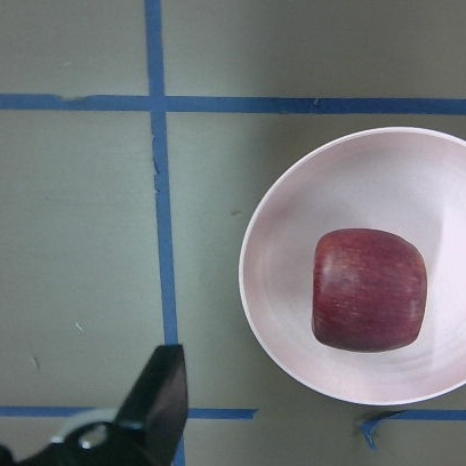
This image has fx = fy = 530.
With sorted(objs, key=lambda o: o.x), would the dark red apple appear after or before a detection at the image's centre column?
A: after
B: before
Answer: A: after
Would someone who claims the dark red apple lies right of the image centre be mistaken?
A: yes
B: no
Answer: B: no
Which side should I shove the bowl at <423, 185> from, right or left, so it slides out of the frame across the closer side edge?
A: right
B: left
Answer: B: left
